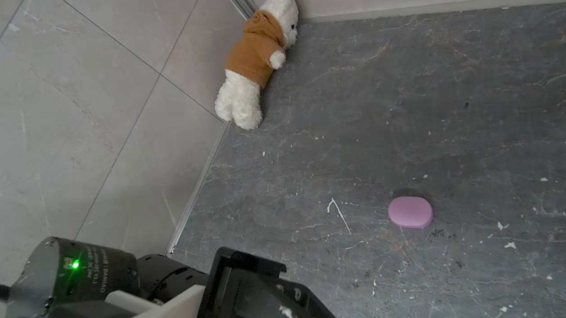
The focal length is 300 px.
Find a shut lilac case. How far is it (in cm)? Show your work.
Location: (411, 213)
Edges: (410, 195), (410, 228)
Apparent size = 228 − 195 = 33 px
True size ≈ 4.5 cm
Depth = focal length × true size ÷ apparent size = 300 × 4.5 ÷ 33 = 40.9 cm
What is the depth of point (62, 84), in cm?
56.2
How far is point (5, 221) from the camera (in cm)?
54.1
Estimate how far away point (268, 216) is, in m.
0.60
